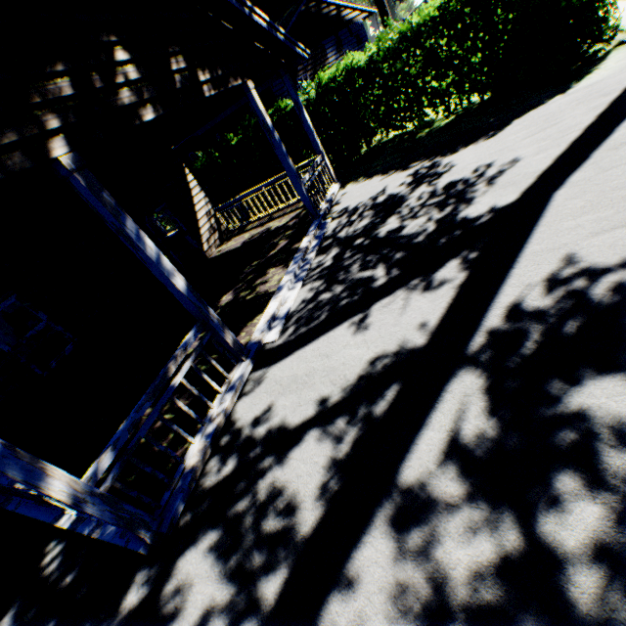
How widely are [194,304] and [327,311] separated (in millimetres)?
2147

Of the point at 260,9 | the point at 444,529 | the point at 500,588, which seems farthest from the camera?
the point at 260,9

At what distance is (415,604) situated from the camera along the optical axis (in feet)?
7.13

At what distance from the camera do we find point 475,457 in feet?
8.73

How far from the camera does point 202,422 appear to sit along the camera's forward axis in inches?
170

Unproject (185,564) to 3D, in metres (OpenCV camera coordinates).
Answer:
(-1.31, 2.59, 3.21)

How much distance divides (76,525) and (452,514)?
472cm

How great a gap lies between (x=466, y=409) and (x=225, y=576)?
276cm

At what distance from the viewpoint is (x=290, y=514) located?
306cm

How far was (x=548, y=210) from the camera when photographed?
14.9ft

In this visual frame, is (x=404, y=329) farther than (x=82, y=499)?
Yes

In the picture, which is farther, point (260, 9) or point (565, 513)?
point (260, 9)

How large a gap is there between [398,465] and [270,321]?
3.45 m

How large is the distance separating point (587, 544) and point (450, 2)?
11.5 metres

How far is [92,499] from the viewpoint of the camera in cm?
301

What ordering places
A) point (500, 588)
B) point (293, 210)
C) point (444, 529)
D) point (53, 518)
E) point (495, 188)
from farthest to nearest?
point (293, 210) → point (495, 188) → point (53, 518) → point (444, 529) → point (500, 588)

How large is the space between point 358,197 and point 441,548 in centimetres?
830

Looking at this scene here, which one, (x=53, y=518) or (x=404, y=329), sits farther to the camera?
(x=53, y=518)

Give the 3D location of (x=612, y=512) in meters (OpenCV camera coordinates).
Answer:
(1.96, 1.30, 2.05)

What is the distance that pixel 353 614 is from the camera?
7.52ft

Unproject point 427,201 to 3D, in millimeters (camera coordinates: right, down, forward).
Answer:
(2434, -2372, 6629)

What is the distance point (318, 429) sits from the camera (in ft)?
12.0

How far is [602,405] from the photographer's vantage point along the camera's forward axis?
8.21 feet
